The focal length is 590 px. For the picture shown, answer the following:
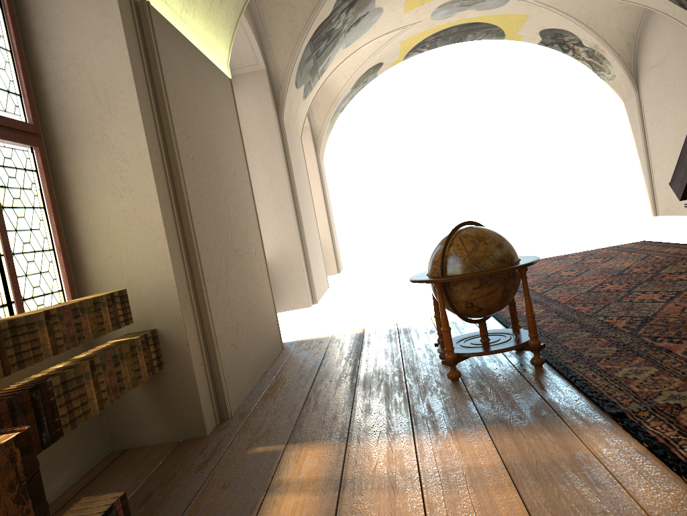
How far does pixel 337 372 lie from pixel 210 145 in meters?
2.97

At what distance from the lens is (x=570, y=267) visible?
1163cm

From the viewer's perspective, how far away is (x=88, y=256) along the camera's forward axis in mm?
5242

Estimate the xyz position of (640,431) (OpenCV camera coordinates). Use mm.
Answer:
(1848, 1005, 3702)

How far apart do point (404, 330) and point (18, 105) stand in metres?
5.55

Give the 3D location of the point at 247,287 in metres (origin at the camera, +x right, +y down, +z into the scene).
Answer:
(-1.19, 0.21, 7.35)

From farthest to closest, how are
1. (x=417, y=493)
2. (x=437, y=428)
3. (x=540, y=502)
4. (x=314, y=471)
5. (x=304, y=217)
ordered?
(x=304, y=217), (x=437, y=428), (x=314, y=471), (x=417, y=493), (x=540, y=502)

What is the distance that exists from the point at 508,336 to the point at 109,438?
12.7ft

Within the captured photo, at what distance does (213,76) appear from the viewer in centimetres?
753

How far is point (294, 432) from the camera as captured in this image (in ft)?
16.3

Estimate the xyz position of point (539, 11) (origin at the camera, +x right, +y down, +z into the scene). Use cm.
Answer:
(619, -813, 1877)

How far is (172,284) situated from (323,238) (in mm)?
15752

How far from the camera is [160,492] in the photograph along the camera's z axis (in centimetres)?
420

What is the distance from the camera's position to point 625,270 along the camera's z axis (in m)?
10.0

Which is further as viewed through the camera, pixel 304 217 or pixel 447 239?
pixel 304 217

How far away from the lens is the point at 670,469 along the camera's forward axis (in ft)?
10.5

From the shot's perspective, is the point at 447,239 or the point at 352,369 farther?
the point at 352,369

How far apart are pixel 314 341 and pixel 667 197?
15745 millimetres

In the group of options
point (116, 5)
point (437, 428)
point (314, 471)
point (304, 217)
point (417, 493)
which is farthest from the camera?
point (304, 217)

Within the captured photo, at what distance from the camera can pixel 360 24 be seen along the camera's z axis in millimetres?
15410

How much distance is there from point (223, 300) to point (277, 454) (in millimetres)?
2139

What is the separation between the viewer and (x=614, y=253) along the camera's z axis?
12428mm

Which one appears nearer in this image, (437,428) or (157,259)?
(437,428)
